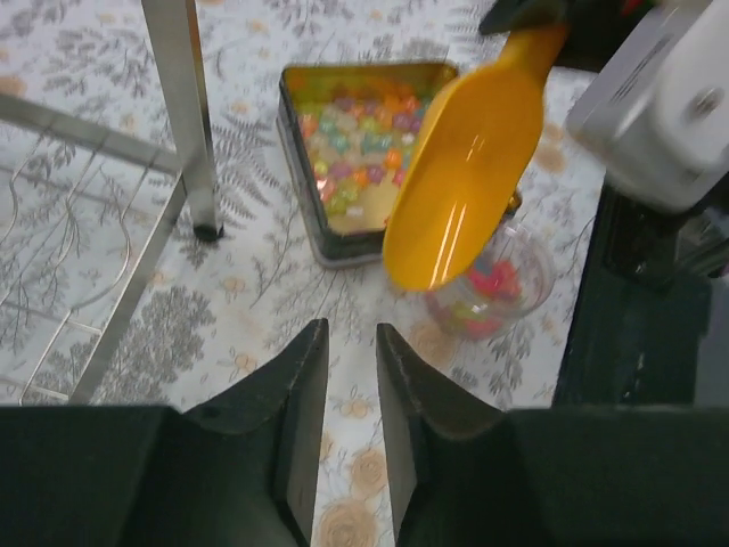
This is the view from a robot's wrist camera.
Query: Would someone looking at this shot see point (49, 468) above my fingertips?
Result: no
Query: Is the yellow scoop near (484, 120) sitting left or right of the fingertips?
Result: right
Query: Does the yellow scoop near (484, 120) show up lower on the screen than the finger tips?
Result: no
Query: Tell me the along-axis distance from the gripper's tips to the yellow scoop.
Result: about 12.7 cm
